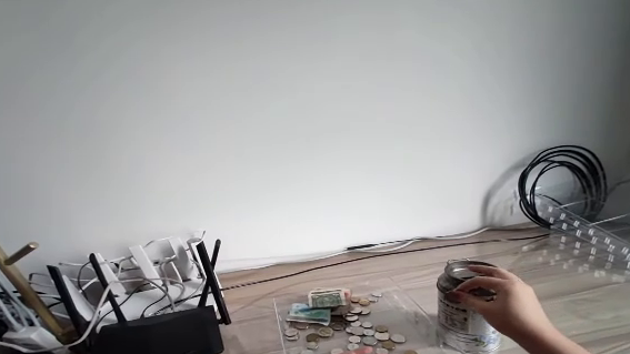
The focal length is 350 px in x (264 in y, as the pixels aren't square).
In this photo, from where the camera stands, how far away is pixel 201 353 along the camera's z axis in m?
0.483

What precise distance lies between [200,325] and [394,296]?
37.6 cm

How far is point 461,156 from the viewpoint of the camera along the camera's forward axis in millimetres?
1276

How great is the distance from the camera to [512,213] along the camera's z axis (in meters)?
1.019

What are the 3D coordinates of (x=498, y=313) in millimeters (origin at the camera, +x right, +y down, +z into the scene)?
(212, 208, 372)

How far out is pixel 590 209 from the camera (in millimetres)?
1001

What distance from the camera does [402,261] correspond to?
33.00 inches

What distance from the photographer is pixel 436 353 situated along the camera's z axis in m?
0.473

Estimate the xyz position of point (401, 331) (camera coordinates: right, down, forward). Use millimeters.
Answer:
(147, 345, 531)

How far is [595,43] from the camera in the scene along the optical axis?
983mm

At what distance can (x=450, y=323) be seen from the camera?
18.76 inches

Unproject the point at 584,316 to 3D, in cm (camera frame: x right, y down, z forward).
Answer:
(45.4, 31.1, 54.4)

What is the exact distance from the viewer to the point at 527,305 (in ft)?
1.218
